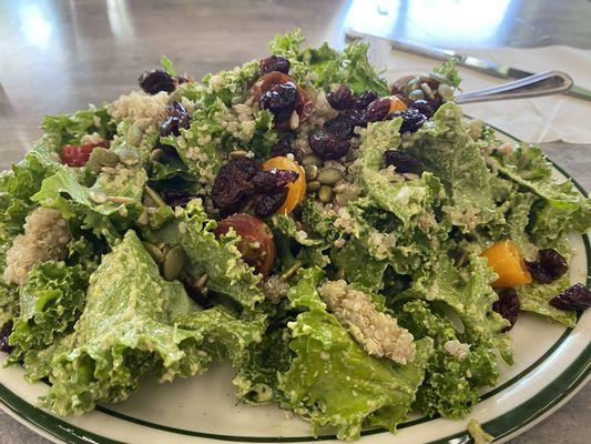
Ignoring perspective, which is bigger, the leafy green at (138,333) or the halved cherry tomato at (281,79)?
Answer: The leafy green comes out bigger.
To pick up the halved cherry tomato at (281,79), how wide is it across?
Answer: Best guess: 19 millimetres.
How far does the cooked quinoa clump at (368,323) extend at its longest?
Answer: It's about 46 millimetres long.
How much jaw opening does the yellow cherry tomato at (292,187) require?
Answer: roughly 19 millimetres
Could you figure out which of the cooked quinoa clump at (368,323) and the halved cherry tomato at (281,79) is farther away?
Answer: It would be the halved cherry tomato.
